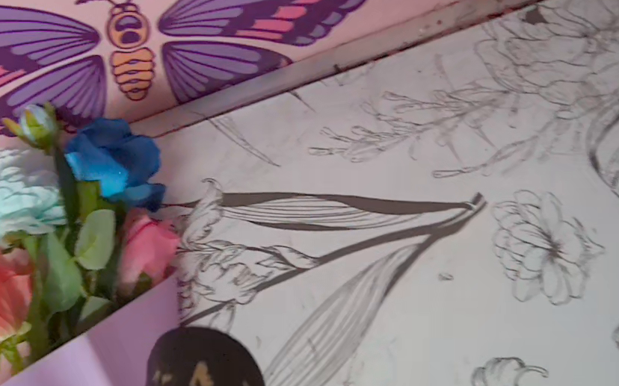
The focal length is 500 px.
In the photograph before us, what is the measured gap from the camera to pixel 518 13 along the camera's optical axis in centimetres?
38.1

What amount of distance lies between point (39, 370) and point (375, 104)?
0.270m

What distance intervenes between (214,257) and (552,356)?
211 mm

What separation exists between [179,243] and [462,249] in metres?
0.190

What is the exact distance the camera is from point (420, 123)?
0.361m

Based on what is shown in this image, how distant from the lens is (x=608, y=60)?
1.169ft

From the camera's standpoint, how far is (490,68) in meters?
0.368

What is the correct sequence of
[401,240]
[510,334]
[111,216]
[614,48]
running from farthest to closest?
1. [614,48]
2. [401,240]
3. [510,334]
4. [111,216]

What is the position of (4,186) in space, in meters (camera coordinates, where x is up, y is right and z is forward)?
(0.004, -0.194, 0.299)

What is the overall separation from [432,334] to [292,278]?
9.1cm

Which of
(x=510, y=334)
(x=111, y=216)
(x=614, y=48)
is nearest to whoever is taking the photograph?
(x=111, y=216)

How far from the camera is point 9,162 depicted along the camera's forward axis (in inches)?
13.00

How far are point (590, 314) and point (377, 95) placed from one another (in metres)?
0.183

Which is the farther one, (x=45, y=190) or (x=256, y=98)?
(x=256, y=98)

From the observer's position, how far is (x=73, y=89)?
0.375 m

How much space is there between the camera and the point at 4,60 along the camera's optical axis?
33.4cm

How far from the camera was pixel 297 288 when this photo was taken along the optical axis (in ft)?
1.085

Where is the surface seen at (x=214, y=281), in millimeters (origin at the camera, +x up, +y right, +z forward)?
(-57, -67, 340)

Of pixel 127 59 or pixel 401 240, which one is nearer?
pixel 401 240

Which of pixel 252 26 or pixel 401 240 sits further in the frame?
pixel 252 26

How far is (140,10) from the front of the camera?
33.4 centimetres

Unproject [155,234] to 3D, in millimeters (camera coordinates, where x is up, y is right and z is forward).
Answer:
(-25, -101, 315)

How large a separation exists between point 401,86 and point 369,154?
0.056 m
